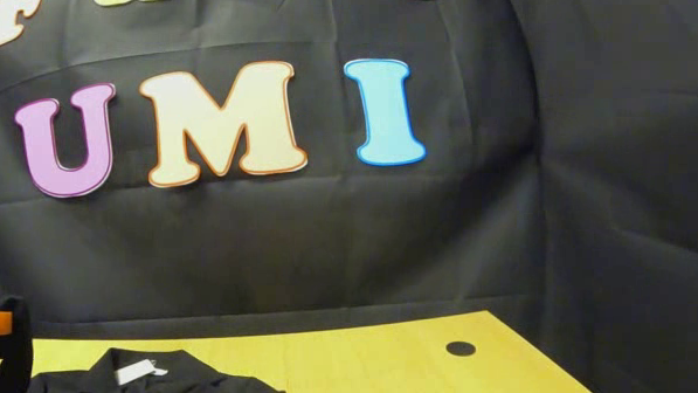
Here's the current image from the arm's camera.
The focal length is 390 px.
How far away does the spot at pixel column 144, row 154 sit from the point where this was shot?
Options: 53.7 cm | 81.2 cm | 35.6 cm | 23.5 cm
81.2 cm
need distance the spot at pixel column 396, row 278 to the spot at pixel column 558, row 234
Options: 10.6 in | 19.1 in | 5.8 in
19.1 in
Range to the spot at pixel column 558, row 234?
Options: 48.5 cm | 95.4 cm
95.4 cm
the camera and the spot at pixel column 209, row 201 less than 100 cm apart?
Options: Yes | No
Yes
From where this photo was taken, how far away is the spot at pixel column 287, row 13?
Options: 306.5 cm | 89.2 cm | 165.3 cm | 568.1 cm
89.2 cm
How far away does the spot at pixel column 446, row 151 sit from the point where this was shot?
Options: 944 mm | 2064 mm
944 mm
